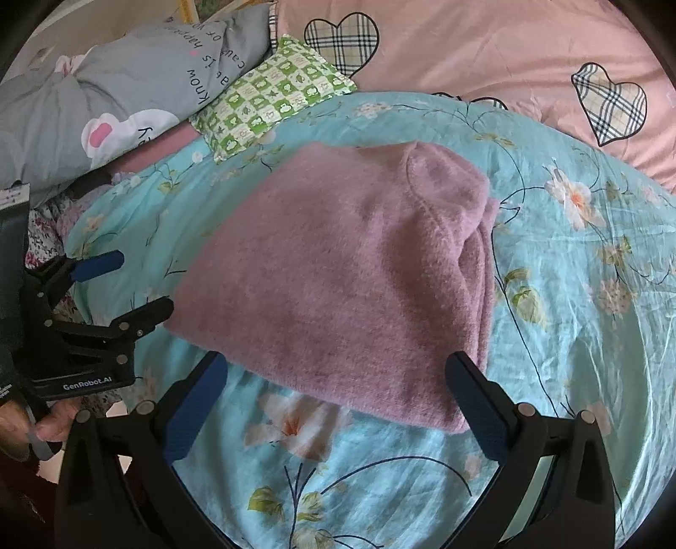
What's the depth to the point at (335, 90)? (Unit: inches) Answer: Depth: 19 in.
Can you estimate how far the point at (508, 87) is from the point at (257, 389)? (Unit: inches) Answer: 23 in or so.
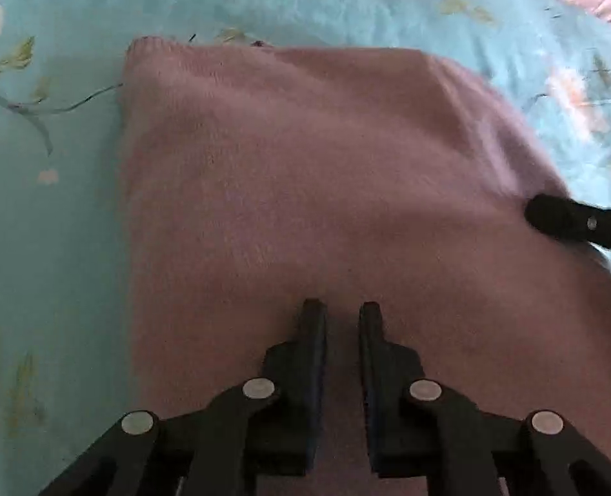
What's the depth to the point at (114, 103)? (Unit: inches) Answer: Depth: 8 in.
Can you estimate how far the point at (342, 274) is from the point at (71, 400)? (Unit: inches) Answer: 5 in or so.
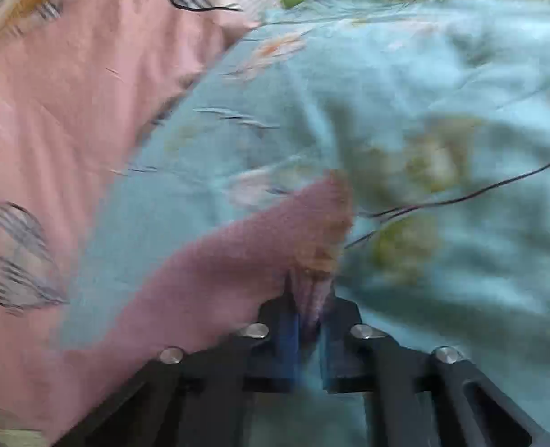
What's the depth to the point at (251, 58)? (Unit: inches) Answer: Depth: 10 in.
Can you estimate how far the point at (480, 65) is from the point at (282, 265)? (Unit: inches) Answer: 7 in or so.
